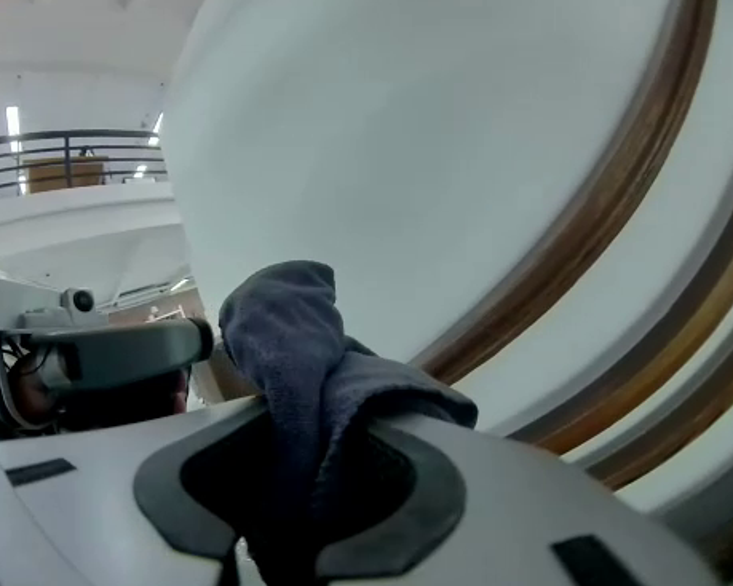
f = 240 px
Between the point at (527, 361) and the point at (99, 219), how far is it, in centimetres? 292.1 centimetres or so.
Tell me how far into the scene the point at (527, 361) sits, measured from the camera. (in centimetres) Somewhere near 34.5 centimetres.
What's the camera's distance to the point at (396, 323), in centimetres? Roughly 42.2 centimetres.
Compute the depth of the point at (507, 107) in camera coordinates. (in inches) It's 10.3 inches away.
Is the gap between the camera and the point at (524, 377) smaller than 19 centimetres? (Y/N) N
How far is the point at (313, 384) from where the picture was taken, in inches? The depth is 3.7 inches.
